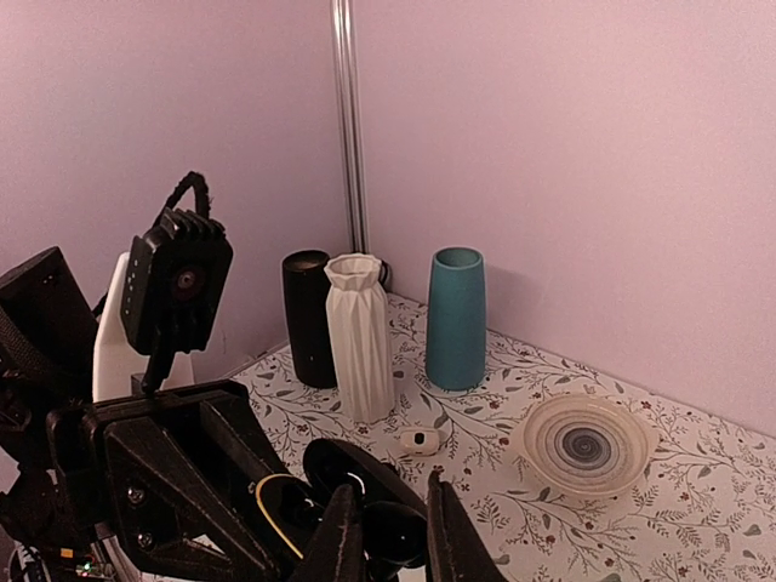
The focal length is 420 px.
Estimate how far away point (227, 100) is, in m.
0.612
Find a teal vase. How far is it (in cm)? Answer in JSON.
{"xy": [456, 291], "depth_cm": 55.4}
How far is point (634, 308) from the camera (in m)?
0.567
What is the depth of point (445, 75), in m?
0.634
